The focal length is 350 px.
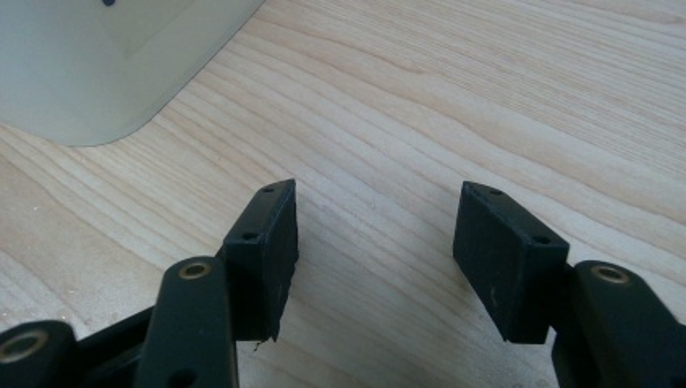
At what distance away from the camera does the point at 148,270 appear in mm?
106

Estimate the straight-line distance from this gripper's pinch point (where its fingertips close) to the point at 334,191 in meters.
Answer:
0.015

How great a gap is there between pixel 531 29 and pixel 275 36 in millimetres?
115

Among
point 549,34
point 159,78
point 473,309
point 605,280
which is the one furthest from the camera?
point 549,34

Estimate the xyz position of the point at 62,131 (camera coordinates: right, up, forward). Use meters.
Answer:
(-0.097, 0.021, 0.120)

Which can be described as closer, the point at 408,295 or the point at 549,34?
the point at 408,295

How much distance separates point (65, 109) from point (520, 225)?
0.134 metres

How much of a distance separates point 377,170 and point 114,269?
8.9cm

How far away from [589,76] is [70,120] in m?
0.195

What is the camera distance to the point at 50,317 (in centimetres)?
9.9

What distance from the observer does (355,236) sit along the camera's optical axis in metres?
0.111

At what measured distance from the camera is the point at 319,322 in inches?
3.89

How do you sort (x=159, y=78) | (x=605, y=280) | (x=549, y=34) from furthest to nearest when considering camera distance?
(x=549, y=34)
(x=159, y=78)
(x=605, y=280)

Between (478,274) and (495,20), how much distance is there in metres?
0.132

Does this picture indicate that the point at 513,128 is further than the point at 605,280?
Yes

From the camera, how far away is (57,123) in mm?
117

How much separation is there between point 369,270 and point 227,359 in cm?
6.5

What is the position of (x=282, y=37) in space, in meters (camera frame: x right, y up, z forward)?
(-0.027, 0.069, 0.155)

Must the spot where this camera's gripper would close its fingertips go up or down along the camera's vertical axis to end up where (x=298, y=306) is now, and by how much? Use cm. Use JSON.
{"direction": "down", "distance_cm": 2.6}

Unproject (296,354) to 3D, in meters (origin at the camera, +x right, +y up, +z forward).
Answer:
(-0.012, -0.044, 0.095)

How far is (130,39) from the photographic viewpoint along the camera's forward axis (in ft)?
0.366

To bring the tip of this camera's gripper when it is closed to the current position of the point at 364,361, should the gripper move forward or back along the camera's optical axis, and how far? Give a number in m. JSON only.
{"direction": "back", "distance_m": 0.018}

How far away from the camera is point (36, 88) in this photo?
103mm

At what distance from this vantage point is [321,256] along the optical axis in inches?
4.25

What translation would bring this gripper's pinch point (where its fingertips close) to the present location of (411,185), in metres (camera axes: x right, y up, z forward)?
(0.015, 0.009, 0.007)

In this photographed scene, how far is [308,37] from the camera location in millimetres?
155

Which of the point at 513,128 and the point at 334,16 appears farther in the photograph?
the point at 334,16
